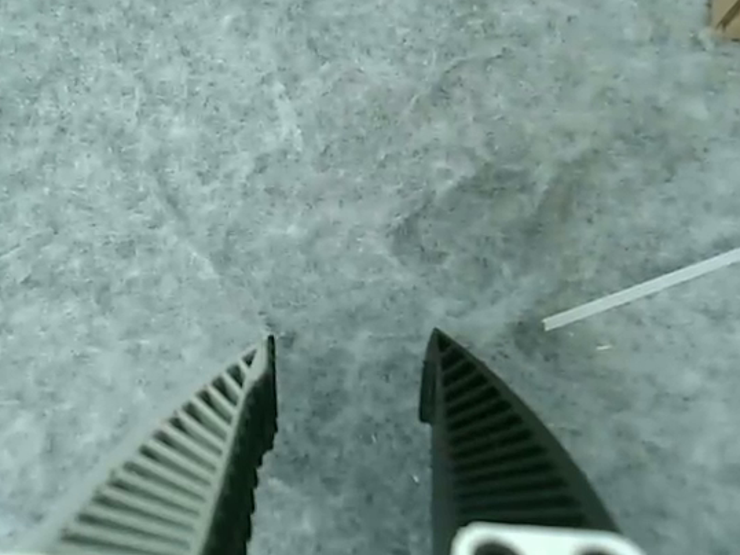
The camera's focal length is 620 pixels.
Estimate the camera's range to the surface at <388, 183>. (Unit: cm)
It's roughly 16.1 cm from the lens.
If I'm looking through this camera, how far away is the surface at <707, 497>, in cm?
Roughly 14.1 cm from the viewpoint.
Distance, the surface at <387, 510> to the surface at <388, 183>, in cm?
About 8.0 cm, straight-line.
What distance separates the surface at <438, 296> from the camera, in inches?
The depth is 6.0 in.
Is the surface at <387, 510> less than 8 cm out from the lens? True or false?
false
